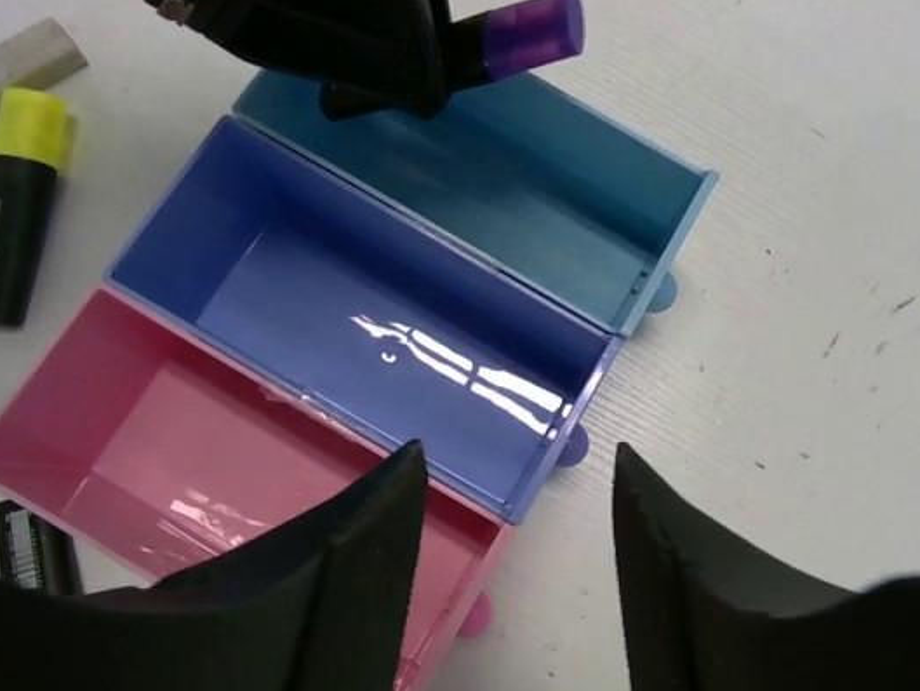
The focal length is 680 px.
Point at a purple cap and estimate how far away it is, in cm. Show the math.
Location: (536, 32)
Opposite edges: (484, 49), (583, 17)
Apparent span = sqrt((583 - 484)^2 + (49 - 17)^2) = 104 px
True span: about 3.4 cm
Distance from the camera = focal length * true span / apparent span = 680 * 3.4 / 104 = 22.2 cm
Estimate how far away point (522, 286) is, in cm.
24.3
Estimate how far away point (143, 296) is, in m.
0.251
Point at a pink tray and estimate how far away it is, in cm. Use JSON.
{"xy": [157, 451], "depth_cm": 28.8}
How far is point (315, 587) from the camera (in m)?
0.079
